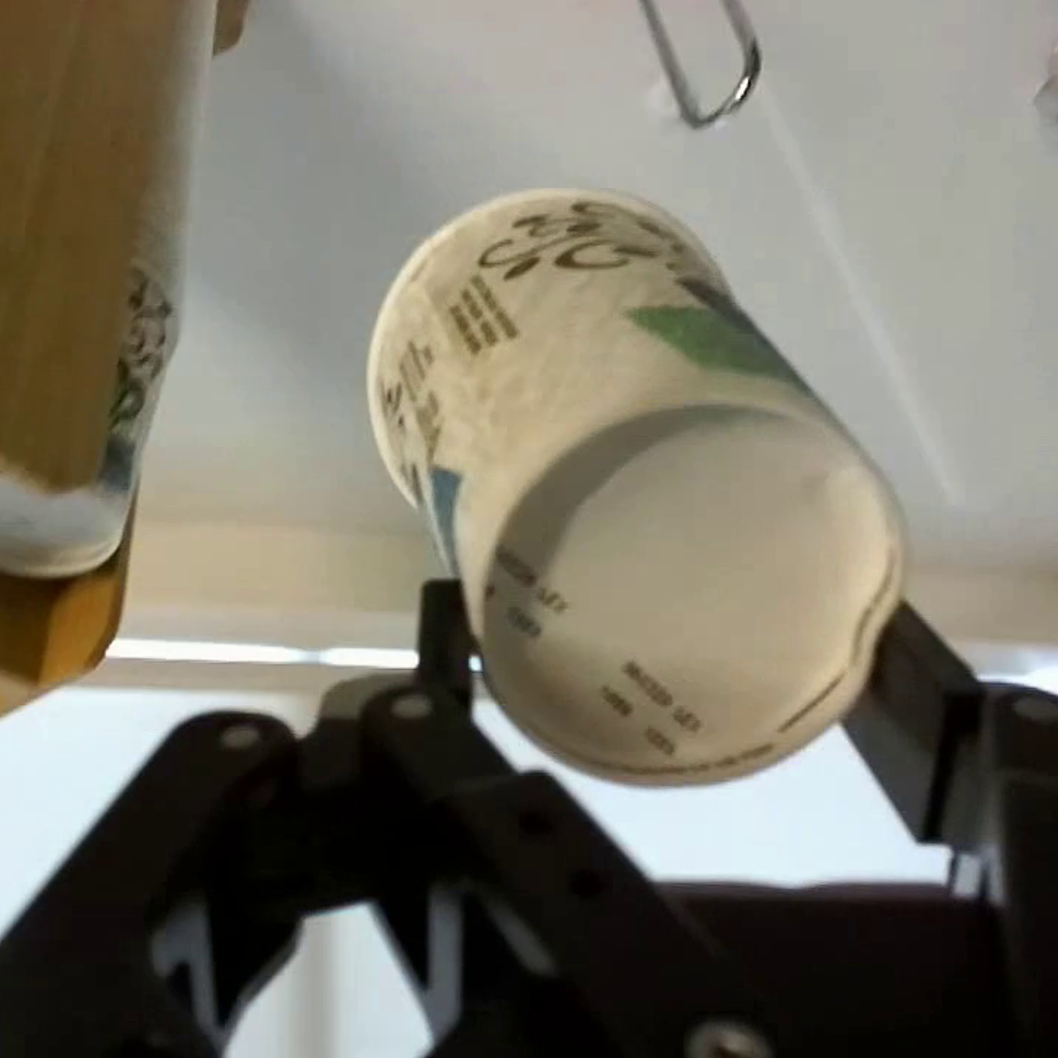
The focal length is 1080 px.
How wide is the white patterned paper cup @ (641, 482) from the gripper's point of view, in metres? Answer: About 0.055 m
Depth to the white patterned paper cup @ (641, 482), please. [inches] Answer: About 5.6 in
